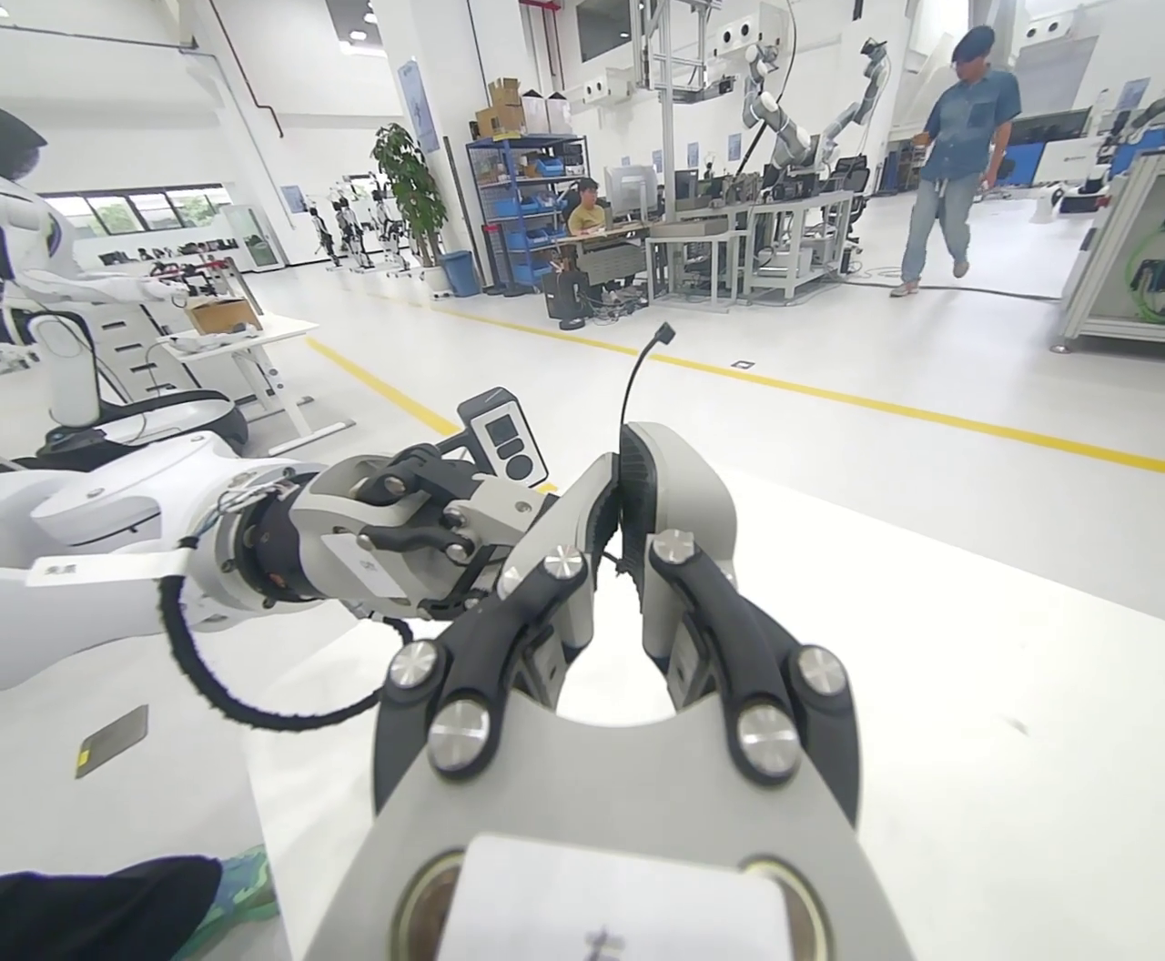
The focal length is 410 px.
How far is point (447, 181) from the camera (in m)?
4.52
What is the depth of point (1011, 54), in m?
4.49
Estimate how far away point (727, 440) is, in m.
1.92
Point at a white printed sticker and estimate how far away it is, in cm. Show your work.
Position in the image: (620, 902)
Opposite edges: (453, 898), (784, 898)
Span in pixels = 784 − 453 = 331 px
True span ≈ 3.6 cm
Depth = focal length × true span / span in pixels = 410 × 3.6 / 331 = 4.5 cm
